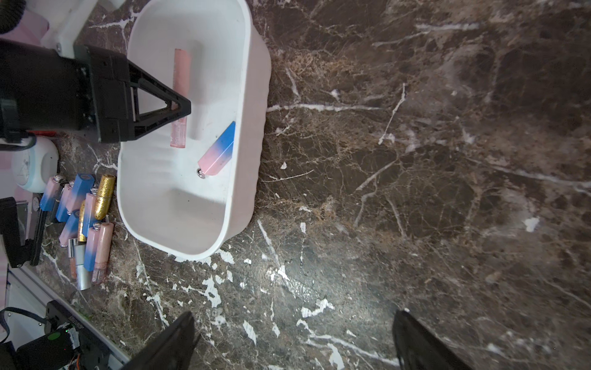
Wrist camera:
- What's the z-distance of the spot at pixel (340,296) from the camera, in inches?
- Depth: 8.6 in.
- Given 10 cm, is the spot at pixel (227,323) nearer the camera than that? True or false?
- False.
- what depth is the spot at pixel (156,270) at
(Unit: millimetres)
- 322 mm, roughly.
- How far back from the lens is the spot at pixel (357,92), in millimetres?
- Approximately 208 mm.
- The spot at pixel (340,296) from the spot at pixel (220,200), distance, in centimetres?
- 17.9 cm
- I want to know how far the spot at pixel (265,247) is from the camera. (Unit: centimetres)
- About 25.0 cm from the camera.
